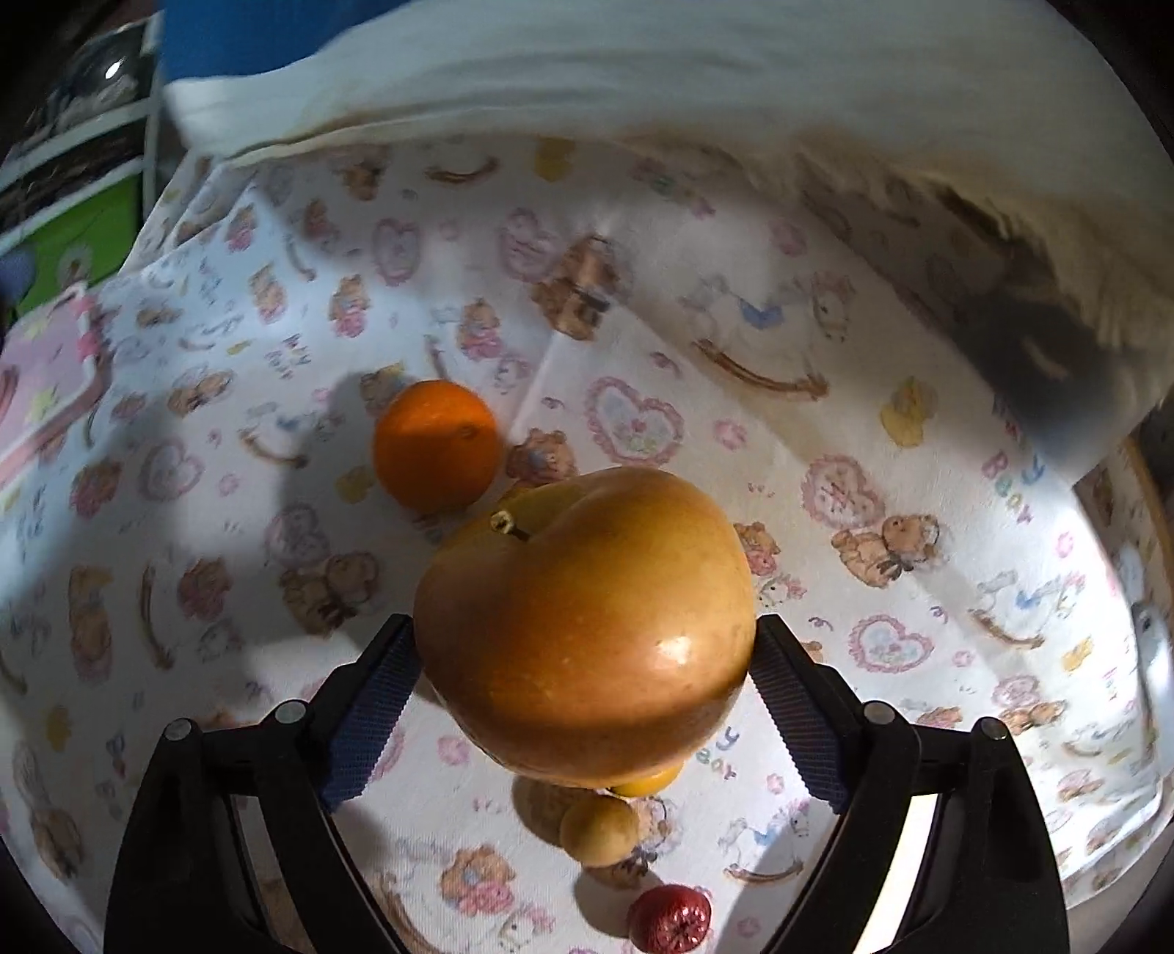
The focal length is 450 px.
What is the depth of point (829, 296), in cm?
9.9
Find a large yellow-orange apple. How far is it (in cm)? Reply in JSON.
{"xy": [585, 643], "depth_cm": 7.4}
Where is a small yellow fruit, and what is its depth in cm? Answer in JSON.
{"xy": [601, 826], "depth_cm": 10.3}
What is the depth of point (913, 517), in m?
0.112
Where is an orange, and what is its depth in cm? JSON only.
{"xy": [438, 445], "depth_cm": 14.8}
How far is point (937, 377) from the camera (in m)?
0.092
